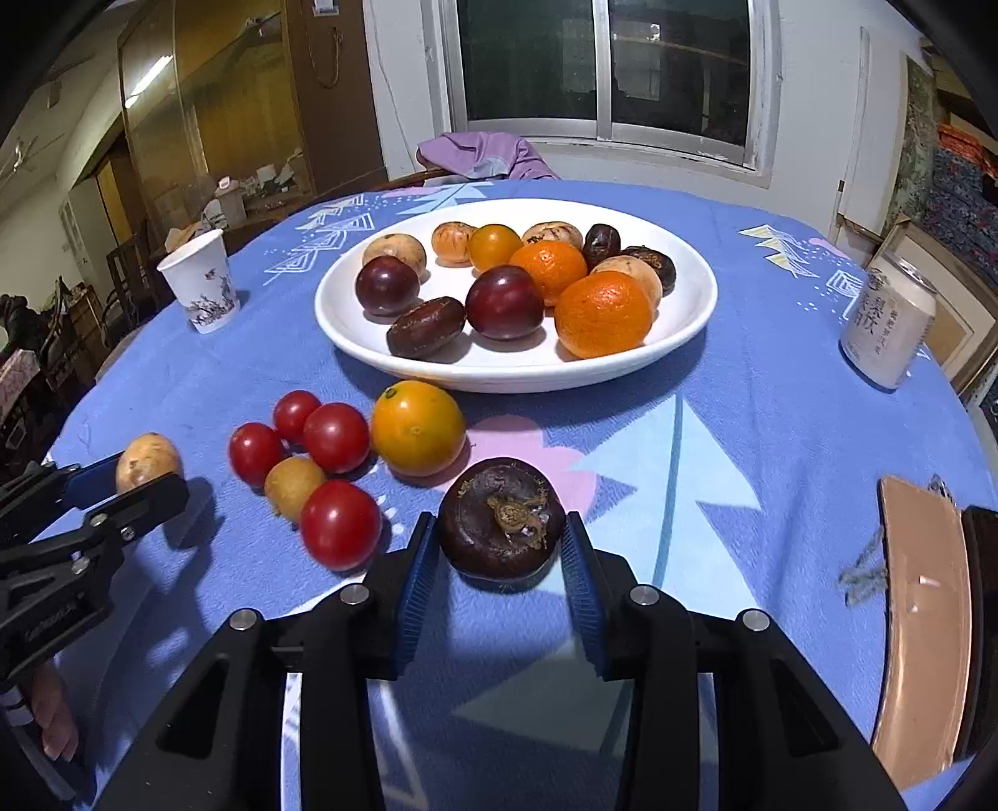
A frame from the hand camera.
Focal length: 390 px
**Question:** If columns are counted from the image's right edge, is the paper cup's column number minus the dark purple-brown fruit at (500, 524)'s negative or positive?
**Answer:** positive

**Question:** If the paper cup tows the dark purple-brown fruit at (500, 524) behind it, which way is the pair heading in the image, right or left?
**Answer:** left

